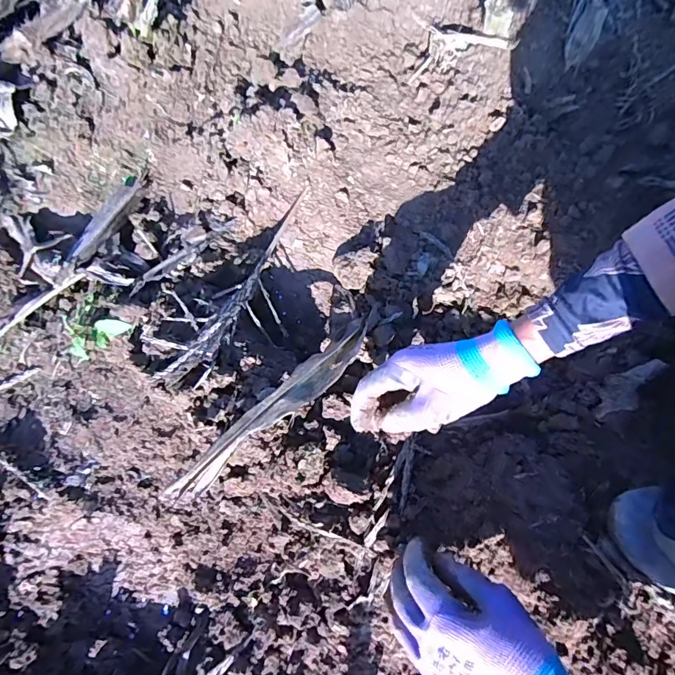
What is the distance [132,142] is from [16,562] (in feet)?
1.816

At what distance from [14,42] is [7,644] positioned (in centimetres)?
81.3

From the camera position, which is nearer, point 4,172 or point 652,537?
point 652,537

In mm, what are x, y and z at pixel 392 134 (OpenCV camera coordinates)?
(74, -271, 597)

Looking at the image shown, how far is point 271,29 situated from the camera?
2.395 ft

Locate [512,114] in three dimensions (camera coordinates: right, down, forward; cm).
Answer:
(23.5, -29.9, 59.7)

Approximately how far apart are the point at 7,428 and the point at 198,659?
33.1 centimetres

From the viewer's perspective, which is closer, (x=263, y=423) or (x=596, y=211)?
(x=263, y=423)

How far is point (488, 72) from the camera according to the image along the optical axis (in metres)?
0.613

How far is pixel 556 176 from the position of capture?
0.578m

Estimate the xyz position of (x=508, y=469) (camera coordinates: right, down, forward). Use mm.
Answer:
(173, 134, 435)

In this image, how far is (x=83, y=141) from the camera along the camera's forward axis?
0.664 metres

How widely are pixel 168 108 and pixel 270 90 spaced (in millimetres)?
156

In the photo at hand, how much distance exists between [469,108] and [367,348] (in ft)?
1.140

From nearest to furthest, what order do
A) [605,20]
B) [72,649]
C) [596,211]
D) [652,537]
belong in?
[652,537], [72,649], [596,211], [605,20]

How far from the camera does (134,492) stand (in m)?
0.468

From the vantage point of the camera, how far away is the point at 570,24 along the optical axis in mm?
632

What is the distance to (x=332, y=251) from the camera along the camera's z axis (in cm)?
57.6

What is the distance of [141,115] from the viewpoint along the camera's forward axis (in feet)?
2.170

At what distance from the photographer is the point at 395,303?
1.743 ft

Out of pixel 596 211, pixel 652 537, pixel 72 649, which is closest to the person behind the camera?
pixel 652 537

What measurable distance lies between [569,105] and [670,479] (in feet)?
1.652

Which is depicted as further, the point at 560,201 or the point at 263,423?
the point at 560,201
